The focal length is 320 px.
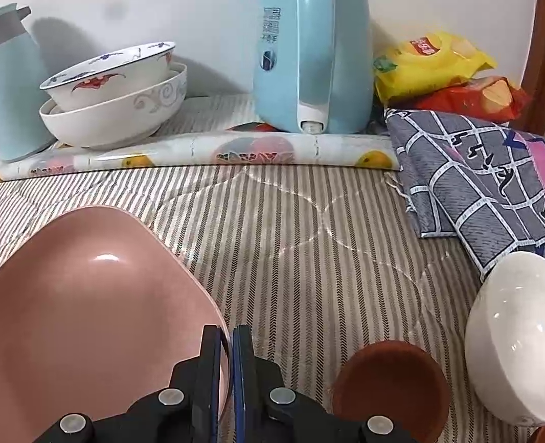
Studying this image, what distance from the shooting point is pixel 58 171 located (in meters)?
0.315

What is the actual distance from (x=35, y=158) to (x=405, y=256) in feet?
1.436

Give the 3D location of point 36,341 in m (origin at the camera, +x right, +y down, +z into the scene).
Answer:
(-0.134, 0.067, 0.133)

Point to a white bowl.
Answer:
[526, 341]

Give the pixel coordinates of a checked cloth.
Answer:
(491, 192)

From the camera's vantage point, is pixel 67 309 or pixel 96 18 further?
pixel 96 18

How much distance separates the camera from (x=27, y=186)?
316 mm

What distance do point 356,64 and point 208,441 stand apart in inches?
13.41

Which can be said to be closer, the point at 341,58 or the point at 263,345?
the point at 263,345

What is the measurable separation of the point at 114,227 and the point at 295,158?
0.197 metres

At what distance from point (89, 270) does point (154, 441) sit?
0.449 ft

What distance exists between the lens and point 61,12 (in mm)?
328

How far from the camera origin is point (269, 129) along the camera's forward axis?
371mm

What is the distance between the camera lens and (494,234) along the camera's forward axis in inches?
7.48

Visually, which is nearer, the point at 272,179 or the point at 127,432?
the point at 127,432

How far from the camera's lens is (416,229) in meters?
0.262

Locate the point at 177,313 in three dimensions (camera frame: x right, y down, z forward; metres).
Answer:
(-0.050, 0.049, 0.158)

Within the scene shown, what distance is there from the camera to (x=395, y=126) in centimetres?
27.9

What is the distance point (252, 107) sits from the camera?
1.378 ft
